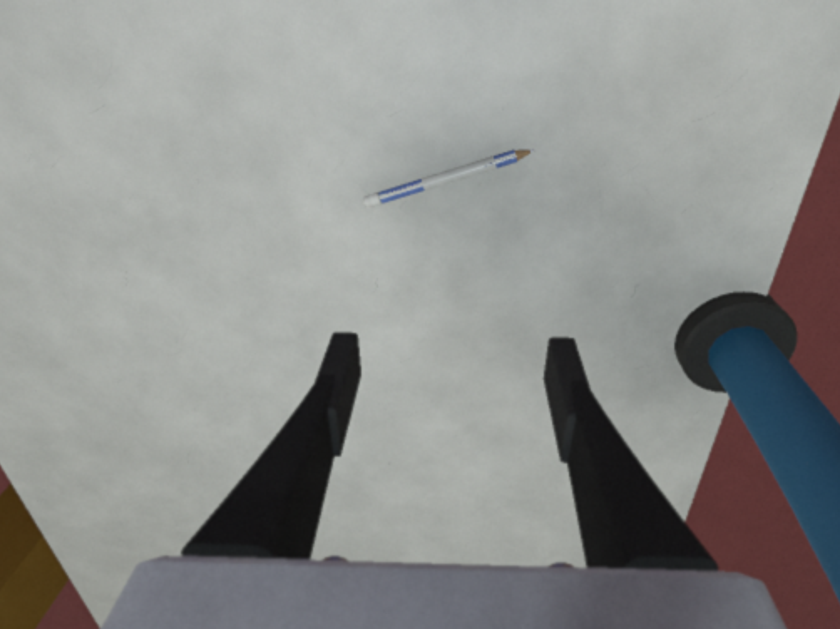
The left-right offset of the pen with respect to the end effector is 0.8 cm to the left.
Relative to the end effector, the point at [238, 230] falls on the left.
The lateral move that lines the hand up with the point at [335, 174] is 8.9 cm to the left.
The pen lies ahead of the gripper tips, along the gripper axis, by 24.9 cm.
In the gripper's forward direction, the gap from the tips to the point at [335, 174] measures 26.0 cm.
